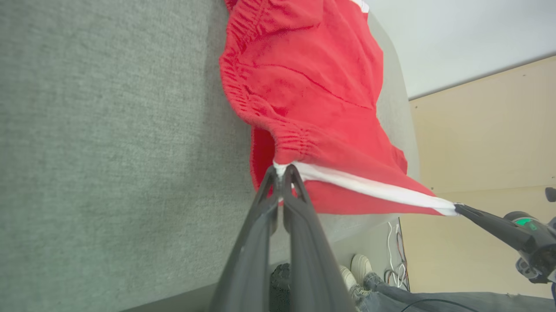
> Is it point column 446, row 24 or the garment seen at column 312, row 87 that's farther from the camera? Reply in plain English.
That would be point column 446, row 24.
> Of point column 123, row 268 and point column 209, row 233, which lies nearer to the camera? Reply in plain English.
It's point column 123, row 268.
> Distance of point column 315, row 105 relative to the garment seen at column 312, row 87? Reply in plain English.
17 millimetres
